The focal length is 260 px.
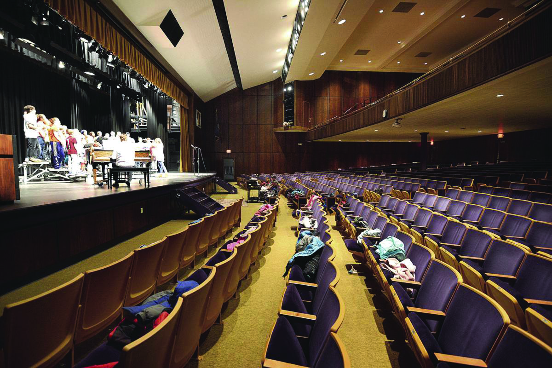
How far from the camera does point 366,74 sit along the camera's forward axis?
17.1 m

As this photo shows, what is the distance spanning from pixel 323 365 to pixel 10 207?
3.04m

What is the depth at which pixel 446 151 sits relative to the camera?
17281mm

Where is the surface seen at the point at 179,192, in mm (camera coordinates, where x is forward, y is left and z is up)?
(5625, 2058, -181)

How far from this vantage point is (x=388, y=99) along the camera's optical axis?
26.7ft

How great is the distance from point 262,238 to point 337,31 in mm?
9492

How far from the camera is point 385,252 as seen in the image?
2.44 metres

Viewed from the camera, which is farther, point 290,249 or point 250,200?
point 250,200

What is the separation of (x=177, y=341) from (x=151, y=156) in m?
7.28

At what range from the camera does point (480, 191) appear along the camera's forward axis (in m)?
5.65

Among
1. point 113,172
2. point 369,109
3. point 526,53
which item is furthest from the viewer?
point 369,109

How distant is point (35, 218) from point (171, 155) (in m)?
11.9

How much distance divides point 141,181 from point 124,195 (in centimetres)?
209

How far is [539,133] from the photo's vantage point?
12289 mm

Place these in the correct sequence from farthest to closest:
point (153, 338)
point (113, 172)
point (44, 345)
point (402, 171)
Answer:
point (402, 171), point (113, 172), point (44, 345), point (153, 338)

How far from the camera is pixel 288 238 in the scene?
4.44 meters

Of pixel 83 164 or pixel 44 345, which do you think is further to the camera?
pixel 83 164

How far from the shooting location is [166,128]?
12.5 m

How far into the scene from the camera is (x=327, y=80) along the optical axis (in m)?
16.8

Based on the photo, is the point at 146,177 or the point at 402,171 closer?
the point at 146,177

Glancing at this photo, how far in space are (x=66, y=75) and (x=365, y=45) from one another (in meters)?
13.0

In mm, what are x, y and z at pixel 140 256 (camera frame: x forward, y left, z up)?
(1905, 975, -521)

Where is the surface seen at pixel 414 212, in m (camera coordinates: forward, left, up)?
(3.99, -2.09, -0.43)
